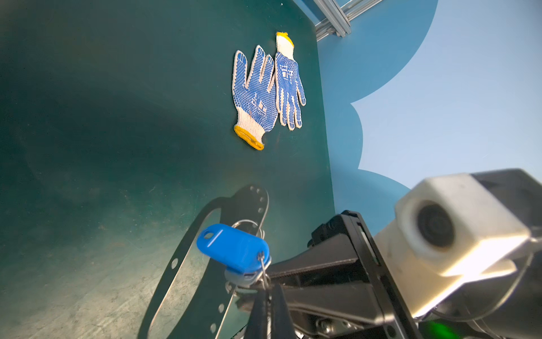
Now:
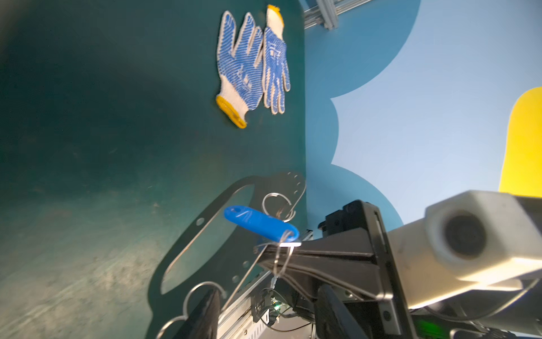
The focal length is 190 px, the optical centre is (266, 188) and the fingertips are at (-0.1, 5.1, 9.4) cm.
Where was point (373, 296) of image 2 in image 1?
[371, 321]
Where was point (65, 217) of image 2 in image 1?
[121, 246]
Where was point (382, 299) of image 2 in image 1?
[383, 322]
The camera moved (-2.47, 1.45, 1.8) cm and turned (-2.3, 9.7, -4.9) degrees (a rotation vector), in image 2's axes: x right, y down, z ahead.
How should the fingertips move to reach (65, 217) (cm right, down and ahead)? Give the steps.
In image 1: (121, 246)
Lens distortion: small, but non-square pixels can throw off triangulation
Depth ≈ 17.3 cm
Right of the camera ≈ -18.4 cm
Down from the camera ≈ 2.3 cm
From the fingertips = (right, down, depth) − fingertips = (-18.4, 2.3, 17.3) − (-0.1, 5.1, 9.4) = (-18.3, -2.8, 7.9) cm
Would closing now pinch that exact spot? no
